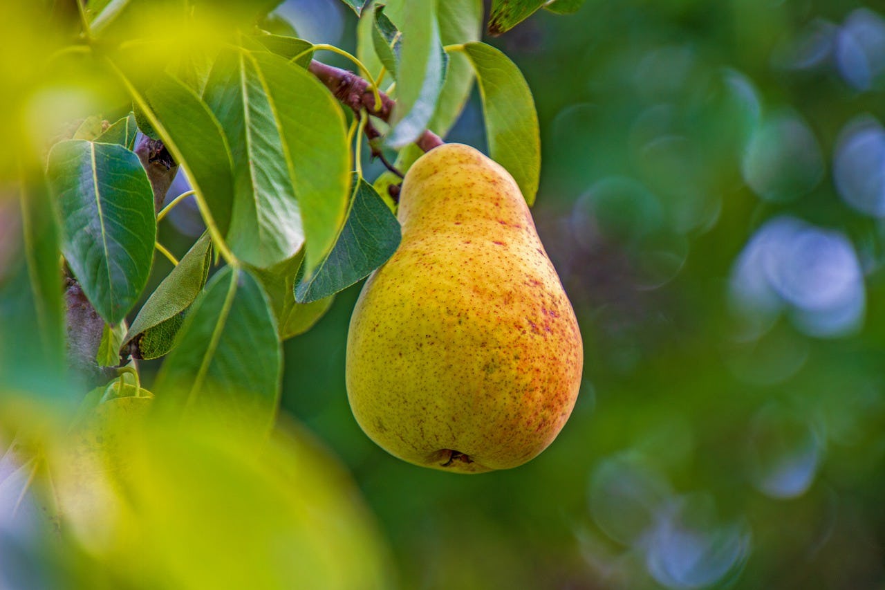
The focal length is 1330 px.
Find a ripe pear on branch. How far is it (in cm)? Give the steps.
Position in the image: (463, 324)
Endpoints: (463, 146), (463, 470)
Apparent span = 470 - 146 = 324 px
Actual span ≈ 9.4 cm
Depth = focal length × actual span / apparent span = 1330 × 9.4 / 324 = 38.6 cm
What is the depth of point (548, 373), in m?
0.384
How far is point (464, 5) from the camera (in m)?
0.425
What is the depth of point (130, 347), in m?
0.406
